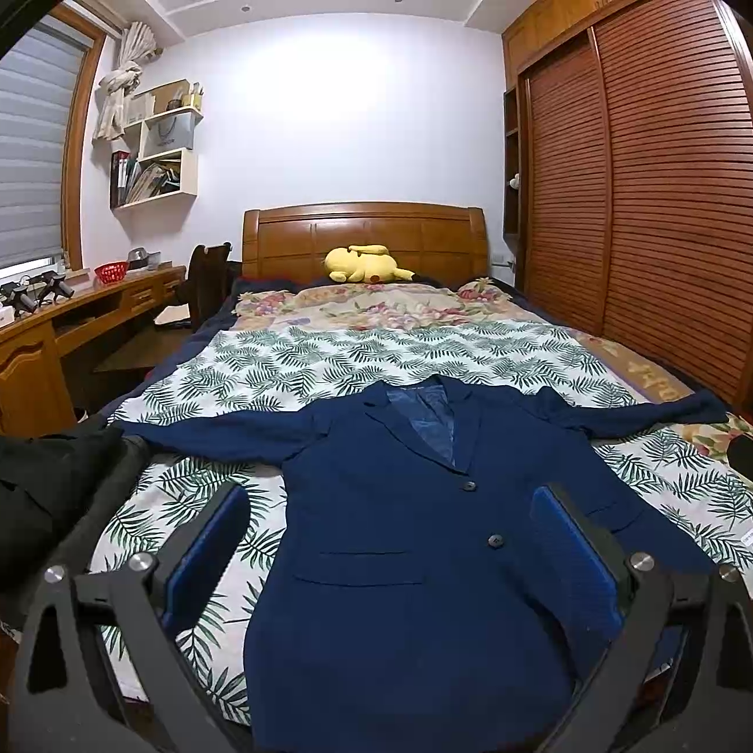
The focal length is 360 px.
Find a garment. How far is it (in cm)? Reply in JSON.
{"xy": [416, 618], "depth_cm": 27.0}
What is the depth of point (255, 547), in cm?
35.9
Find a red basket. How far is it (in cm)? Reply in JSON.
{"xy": [110, 273], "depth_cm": 137.5}
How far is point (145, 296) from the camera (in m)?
1.461
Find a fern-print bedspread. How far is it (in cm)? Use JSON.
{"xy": [264, 369], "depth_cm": 85.7}
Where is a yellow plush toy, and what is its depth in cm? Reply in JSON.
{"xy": [348, 265], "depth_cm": 174.8}
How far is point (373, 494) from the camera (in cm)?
43.6
